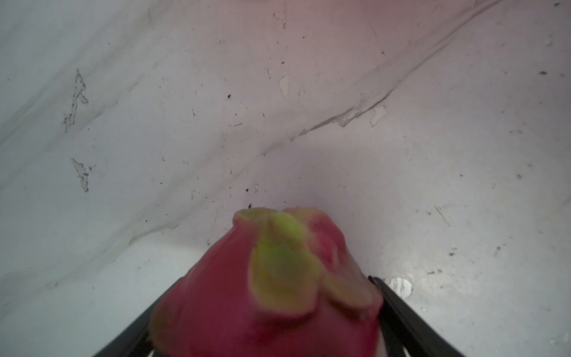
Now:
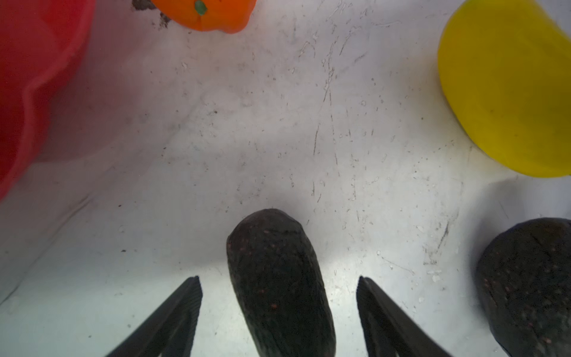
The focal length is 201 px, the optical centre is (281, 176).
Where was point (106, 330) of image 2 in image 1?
[483, 168]
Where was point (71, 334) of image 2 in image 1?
[437, 161]
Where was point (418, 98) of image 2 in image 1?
out of view
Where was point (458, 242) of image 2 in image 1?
out of view
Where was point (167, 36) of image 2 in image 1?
out of view
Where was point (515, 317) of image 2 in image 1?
out of view
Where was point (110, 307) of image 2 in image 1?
[498, 141]
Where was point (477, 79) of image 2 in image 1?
out of view
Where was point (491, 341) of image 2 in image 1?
out of view
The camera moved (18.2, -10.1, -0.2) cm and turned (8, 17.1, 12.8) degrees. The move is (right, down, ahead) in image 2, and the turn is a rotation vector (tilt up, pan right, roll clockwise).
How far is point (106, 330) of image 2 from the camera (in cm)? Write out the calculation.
Match in image 1: (483, 168)
Lens distortion: small, but non-square pixels can throw off triangulation
Estimated depth: about 13.1 cm
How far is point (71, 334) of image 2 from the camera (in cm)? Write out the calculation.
Match in image 1: (437, 161)
Lens distortion: small, but non-square pixels can throw off triangulation
Estimated depth: about 12.9 cm
